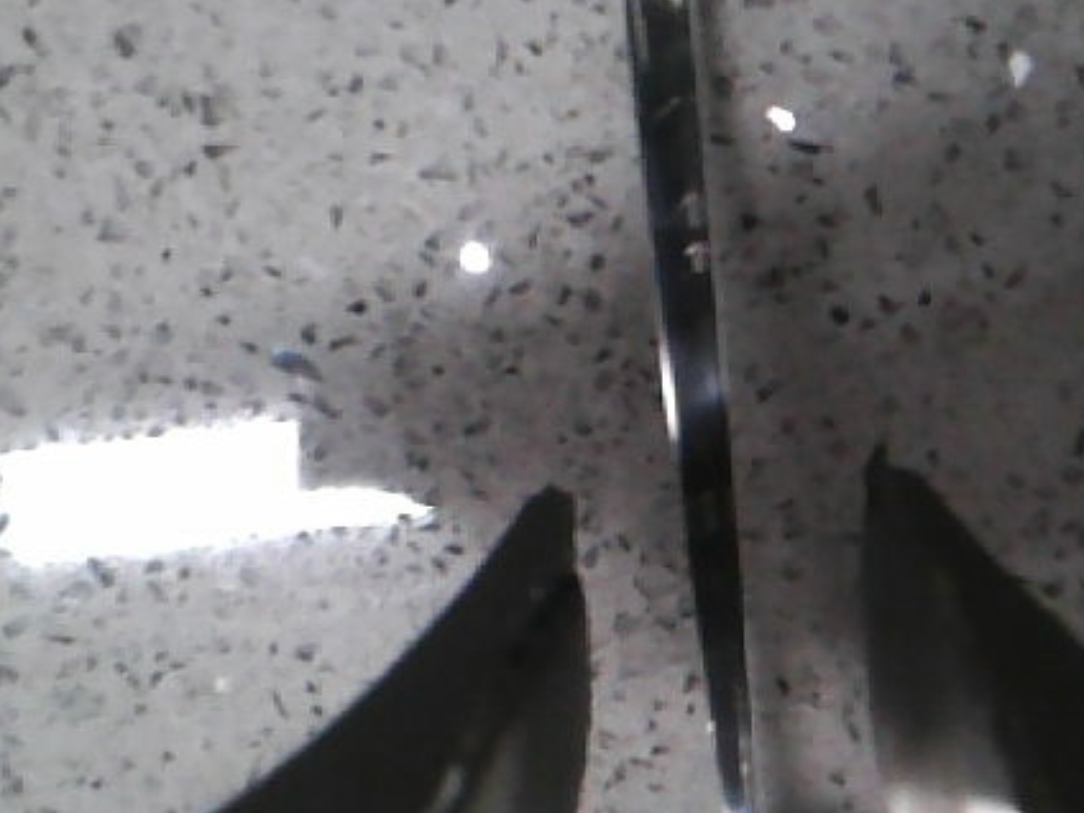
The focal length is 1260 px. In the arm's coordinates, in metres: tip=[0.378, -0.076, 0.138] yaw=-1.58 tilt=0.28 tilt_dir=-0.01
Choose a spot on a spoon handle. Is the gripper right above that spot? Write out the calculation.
Spoon handle: at (676, 249)
Going straight down, the gripper lands at: (732, 495)
Offset right in the picture ~ -0.005 m
Offset up in the picture ~ 0.029 m
Picture right, in the arm's axes = (cos(yaw), sin(yaw)) = (cos(-1.58), sin(-1.58)) = (-0.009, -1.000)
Picture up, in the arm's axes = (-sin(yaw), cos(yaw)) = (1.000, -0.009)
Move = offset right * picture right + offset up * picture up = -0.005 * (-0.009, -1.000) + 0.029 * (1.000, -0.009) = (0.029, 0.005) m
Target = tip + move = (0.378, -0.076) + (0.029, 0.005) = (0.407, -0.071) m
Distance to move = sqrt(0.029**2 + 0.005**2) = 0.029 m
Lined up (within 0.02 m)? 0.029 >= 0.02, so no
